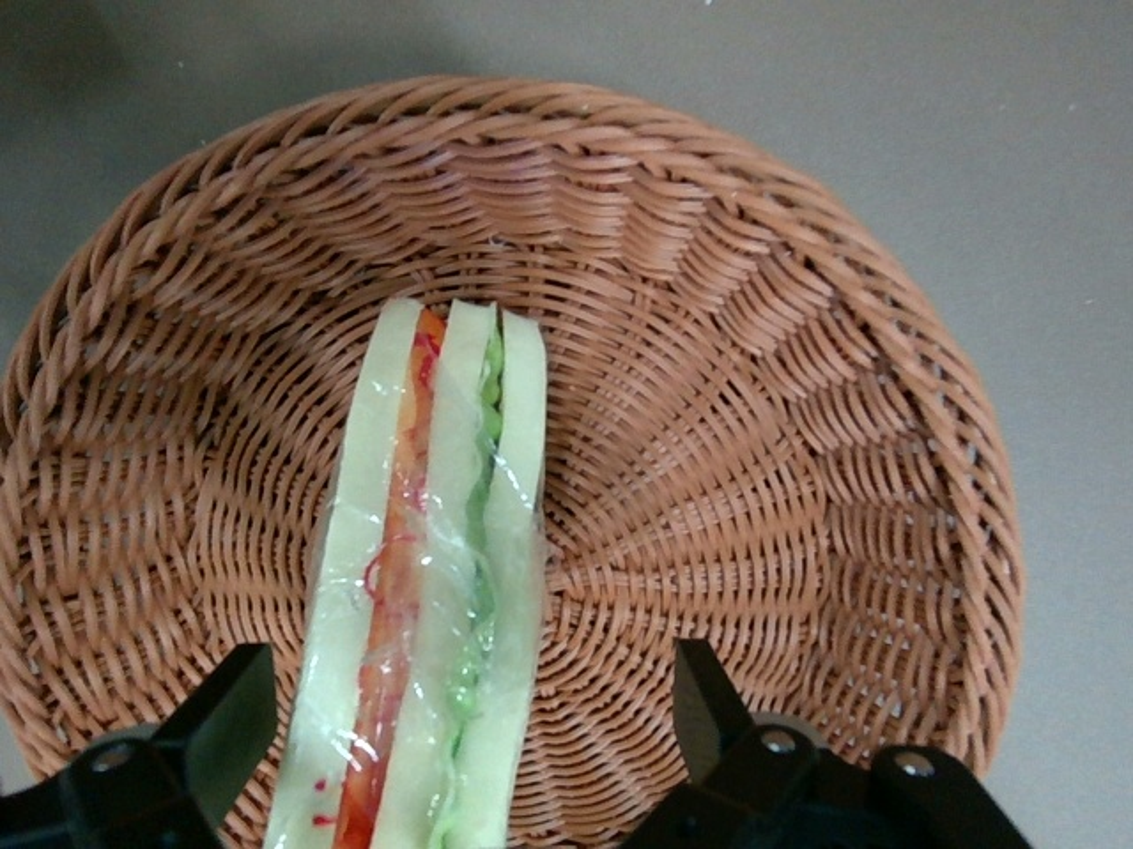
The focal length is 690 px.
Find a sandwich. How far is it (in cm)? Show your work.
Pixel: (434, 586)
Edges: (314, 564), (540, 605)
Size in pixels = √((540 - 314)² + (605 - 564)²) = 230 px
Real size ≈ 5.3 cm
Distance = focal length × real size / size in pixels = 690 × 5.3 / 230 = 15.9 cm
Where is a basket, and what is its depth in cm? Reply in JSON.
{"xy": [760, 409], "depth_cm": 21.7}
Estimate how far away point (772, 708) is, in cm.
23.9
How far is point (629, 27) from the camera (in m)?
0.211
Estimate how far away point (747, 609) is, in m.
0.229
